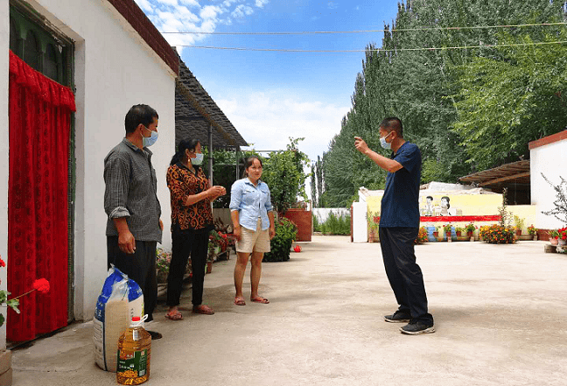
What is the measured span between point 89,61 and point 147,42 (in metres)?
1.74

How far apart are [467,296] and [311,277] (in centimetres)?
247

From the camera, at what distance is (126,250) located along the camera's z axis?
2.87m

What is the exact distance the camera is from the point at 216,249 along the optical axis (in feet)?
27.4

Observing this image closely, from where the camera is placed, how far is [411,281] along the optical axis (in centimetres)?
365

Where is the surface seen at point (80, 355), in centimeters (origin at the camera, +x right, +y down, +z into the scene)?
(-141, 113, 308)

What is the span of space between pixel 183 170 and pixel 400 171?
6.51ft

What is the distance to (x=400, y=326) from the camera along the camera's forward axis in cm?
385

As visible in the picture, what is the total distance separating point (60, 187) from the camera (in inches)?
148

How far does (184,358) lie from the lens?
3.01 meters

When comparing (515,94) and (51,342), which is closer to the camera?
(51,342)

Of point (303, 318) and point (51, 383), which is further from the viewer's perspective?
point (303, 318)

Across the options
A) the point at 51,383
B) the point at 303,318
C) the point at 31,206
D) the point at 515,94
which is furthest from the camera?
the point at 515,94

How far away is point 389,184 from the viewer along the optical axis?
3906 mm

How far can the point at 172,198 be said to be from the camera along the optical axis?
414 centimetres

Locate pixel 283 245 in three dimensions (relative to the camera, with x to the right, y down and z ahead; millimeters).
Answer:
(9, 1139, 9609)

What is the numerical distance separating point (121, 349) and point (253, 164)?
270 centimetres

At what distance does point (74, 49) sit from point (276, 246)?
6238 mm

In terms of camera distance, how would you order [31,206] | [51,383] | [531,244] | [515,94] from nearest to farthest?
[51,383]
[31,206]
[531,244]
[515,94]

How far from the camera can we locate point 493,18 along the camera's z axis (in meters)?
22.0

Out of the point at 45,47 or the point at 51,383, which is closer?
the point at 51,383

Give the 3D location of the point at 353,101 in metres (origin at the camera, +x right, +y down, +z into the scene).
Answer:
(6.01, -7.86, 38.28)

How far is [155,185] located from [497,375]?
2649mm
